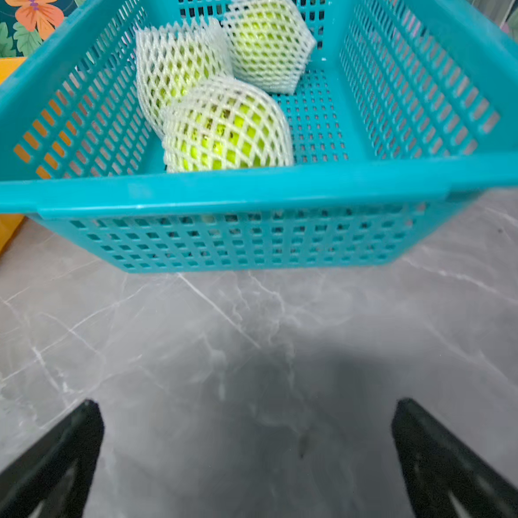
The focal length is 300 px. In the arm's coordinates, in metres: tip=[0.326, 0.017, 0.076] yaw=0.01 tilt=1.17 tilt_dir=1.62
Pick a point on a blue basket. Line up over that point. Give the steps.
Blue basket: at (216, 191)
Where the gripper would land: (254, 450)
Offset right in the picture ≈ -0.005 m
Offset up in the picture ≈ 0.057 m
Picture right, in the arm's axes = (cos(yaw), sin(yaw)) = (cos(0.01), sin(0.01)) = (1.000, 0.010)
Picture up, in the arm's axes = (-sin(yaw), cos(yaw)) = (-0.010, 1.000)
Move = offset right · picture right + offset up · picture up = -0.005 · (1.000, 0.010) + 0.057 · (-0.010, 1.000) = (-0.006, 0.057) m
Target = tip + move = (0.326, 0.017) + (-0.006, 0.057) = (0.320, 0.074) m
Distance to move = √((-0.006)² + 0.057²) = 0.057 m
Lined up already (within 0.02 m)? 0.057 ≥ 0.02, so no
